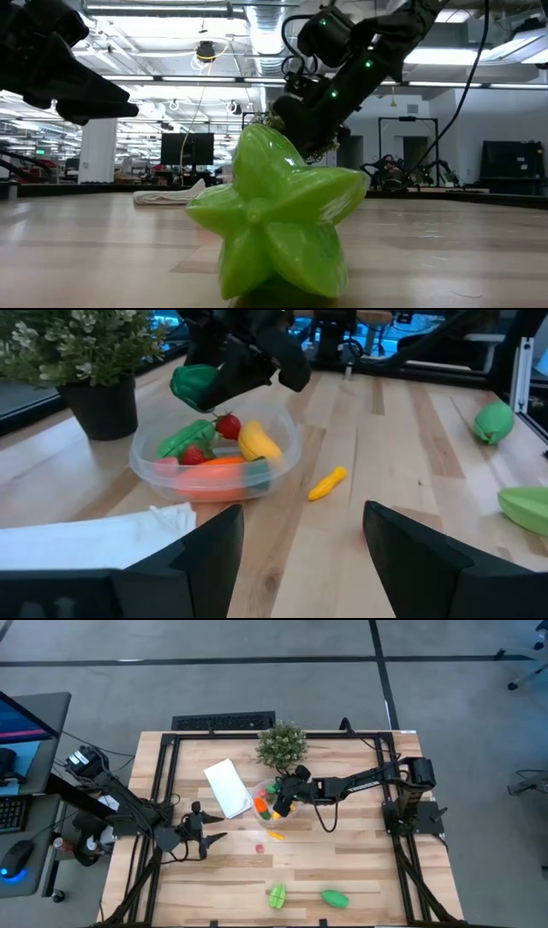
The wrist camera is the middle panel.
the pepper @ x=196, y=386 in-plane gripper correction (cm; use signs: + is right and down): -9.5, -3.6
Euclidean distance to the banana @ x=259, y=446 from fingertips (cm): 20.9
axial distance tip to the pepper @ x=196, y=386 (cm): 20.5
